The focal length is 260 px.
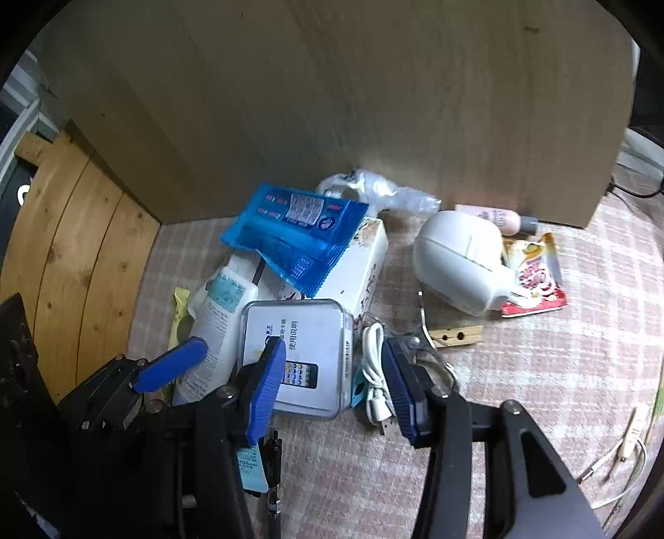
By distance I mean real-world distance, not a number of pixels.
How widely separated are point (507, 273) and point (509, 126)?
9.1 cm

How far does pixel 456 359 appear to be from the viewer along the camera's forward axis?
0.156 metres

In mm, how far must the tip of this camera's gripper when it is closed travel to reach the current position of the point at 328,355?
7

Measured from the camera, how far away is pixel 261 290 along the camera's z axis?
18.4cm

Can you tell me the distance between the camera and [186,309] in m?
0.254

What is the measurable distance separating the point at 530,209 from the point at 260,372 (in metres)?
0.212

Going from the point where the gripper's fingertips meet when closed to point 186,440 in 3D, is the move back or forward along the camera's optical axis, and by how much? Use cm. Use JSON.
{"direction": "back", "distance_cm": 6.9}

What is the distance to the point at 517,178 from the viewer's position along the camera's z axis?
0.441 ft

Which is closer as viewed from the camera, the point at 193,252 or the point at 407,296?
the point at 407,296

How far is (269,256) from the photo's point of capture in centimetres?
17.4

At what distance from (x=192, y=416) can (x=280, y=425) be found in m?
0.143

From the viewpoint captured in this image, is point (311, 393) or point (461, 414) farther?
point (311, 393)

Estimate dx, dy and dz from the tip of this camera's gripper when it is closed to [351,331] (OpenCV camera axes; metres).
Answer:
(0.009, -0.006, 0.011)

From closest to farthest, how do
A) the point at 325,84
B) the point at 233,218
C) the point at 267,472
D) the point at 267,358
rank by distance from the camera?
the point at 267,358 < the point at 325,84 < the point at 267,472 < the point at 233,218

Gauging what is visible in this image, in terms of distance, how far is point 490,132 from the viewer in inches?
4.54

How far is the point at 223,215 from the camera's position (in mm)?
285

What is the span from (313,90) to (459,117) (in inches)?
3.56

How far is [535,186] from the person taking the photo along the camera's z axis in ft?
0.434

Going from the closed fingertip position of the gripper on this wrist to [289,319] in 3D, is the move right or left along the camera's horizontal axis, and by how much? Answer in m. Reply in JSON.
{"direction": "left", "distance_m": 0.026}

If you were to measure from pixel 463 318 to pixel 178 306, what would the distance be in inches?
11.32

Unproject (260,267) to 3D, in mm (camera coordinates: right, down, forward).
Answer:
(-55, -7, 191)

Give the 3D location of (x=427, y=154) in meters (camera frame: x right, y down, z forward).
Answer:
(0.063, -0.081, 0.148)

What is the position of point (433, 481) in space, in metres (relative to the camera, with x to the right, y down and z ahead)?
(0.023, 0.048, 0.041)

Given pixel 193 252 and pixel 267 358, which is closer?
pixel 267 358

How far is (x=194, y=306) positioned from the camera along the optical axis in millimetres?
230

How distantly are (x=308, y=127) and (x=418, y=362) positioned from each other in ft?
0.595

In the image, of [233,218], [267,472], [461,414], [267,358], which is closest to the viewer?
[461,414]
